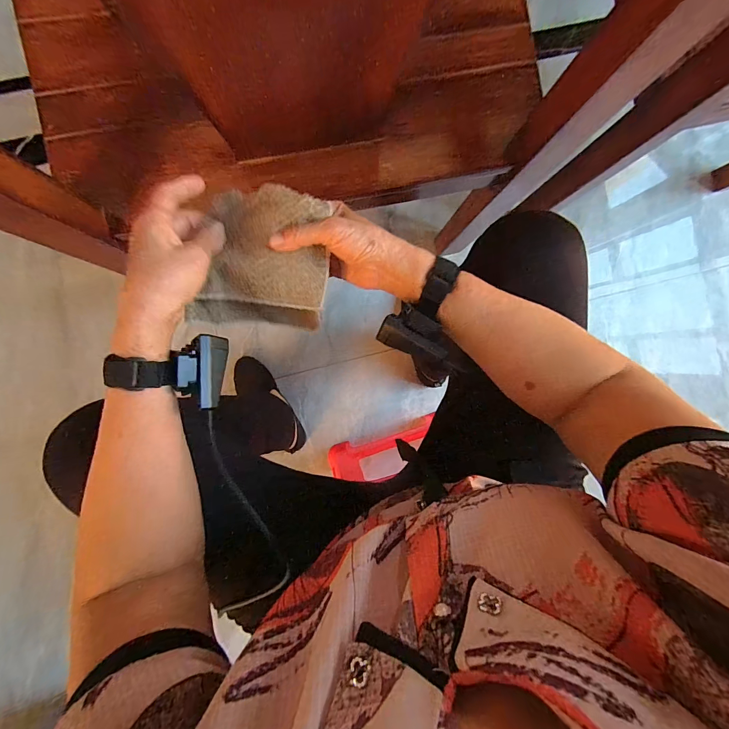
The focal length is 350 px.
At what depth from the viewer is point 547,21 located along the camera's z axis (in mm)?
862

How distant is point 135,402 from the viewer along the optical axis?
11.37 inches

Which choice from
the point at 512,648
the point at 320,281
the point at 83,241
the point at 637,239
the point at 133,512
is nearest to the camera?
the point at 512,648

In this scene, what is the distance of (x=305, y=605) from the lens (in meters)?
0.241

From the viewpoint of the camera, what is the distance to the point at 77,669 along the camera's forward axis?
0.246 metres

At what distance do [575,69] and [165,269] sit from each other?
0.423 metres

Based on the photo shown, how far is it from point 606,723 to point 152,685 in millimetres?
236

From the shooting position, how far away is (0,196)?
1.020 feet

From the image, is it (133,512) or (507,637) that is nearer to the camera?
(507,637)

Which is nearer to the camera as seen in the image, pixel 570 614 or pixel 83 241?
pixel 570 614

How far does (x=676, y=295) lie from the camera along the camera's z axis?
89.6cm

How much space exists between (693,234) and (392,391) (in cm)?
87.5

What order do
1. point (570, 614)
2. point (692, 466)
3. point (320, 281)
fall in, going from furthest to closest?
point (320, 281), point (692, 466), point (570, 614)

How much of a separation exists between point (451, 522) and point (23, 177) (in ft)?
1.592

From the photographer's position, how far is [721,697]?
0.129 meters

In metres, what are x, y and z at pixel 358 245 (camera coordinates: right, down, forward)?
(-0.005, -0.111, 0.322)

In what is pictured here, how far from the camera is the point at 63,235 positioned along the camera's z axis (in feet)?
1.255

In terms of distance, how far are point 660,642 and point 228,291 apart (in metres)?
0.393

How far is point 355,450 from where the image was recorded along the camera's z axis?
81.8cm

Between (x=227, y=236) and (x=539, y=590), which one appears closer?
(x=539, y=590)

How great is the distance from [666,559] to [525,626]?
79mm

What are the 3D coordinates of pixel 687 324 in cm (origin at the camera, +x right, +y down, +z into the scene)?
(85.3, -10.7, 91.1)

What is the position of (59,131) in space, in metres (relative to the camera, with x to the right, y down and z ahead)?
(-0.368, -0.281, 0.421)
